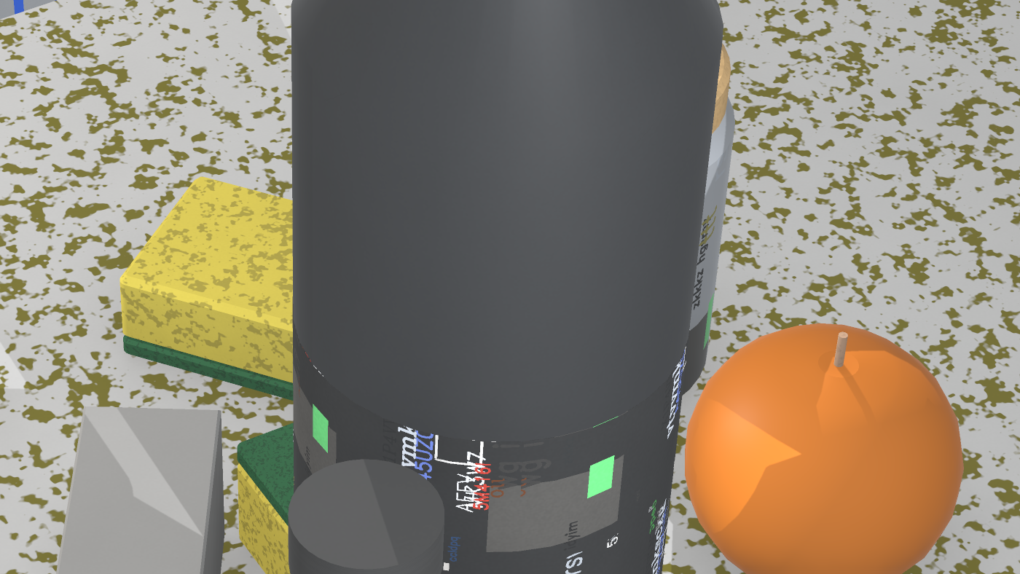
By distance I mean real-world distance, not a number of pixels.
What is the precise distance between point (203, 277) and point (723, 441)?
171mm

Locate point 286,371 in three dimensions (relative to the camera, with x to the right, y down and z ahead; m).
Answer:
(-0.065, 0.025, 0.805)

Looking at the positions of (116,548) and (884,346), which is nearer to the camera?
(116,548)

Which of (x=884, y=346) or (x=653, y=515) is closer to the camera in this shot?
(x=653, y=515)

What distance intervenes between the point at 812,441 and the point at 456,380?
17.7 cm

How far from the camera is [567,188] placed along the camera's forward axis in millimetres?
536

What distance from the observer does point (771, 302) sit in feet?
2.81

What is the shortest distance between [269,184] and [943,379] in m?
0.23

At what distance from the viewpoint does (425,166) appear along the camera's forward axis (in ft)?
1.75

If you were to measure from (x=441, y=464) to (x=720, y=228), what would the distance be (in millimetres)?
227

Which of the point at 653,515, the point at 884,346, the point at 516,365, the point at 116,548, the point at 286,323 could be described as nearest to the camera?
the point at 516,365

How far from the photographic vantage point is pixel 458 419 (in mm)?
573

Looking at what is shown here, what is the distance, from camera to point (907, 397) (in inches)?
28.66

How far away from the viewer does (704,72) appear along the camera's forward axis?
546 millimetres

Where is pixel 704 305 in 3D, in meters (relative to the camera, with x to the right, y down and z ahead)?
(0.057, 0.005, 0.800)

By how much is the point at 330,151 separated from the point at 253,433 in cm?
26.5

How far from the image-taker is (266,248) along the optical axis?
82.0cm

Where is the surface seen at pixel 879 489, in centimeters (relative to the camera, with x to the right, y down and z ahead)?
(9.6, 5.3, 71.7)

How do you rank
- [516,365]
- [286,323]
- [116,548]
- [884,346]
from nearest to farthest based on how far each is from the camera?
[516,365]
[116,548]
[884,346]
[286,323]

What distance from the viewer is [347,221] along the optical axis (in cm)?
55.5

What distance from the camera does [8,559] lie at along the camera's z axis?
2.488 feet

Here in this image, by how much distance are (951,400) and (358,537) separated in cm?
34.4

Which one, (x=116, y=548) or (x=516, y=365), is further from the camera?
(x=116, y=548)
